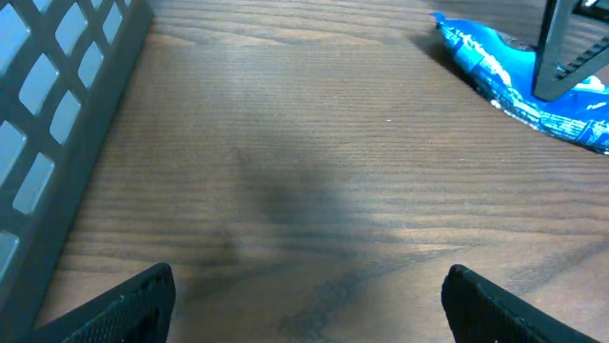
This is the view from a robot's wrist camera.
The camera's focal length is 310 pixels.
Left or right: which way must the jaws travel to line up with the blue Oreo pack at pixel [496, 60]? From what I can see, right.
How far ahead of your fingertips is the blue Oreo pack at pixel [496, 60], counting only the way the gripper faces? 0.185 m or so.
